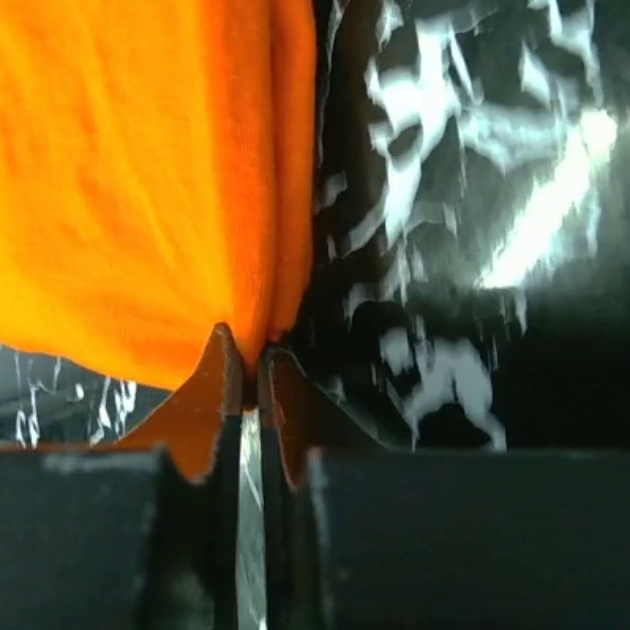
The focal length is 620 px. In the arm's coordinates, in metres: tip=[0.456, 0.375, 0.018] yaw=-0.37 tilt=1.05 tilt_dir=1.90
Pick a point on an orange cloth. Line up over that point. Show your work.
Orange cloth: at (117, 22)
Going straight down, the gripper lands at: (272, 333)
Offset right in the image ≈ -0.047 m
Offset up in the image ≈ 0.080 m
Image right, in the arm's axes = (cos(yaw), sin(yaw)) = (cos(-0.37), sin(-0.37)) = (0.932, -0.362)
Image up, in the arm's axes = (-sin(yaw), cos(yaw)) = (0.362, 0.932)
Move = offset right × image right + offset up × image up = -0.047 × (0.932, -0.362) + 0.080 × (0.362, 0.932) = (-0.015, 0.092) m
Target = tip + move = (0.456, 0.375) + (-0.015, 0.092) = (0.441, 0.467) m
Distance to move = √((-0.015)² + 0.092²) = 0.093 m
Lined up to begin with (within 0.02 m)? 0.093 ≥ 0.02, so no
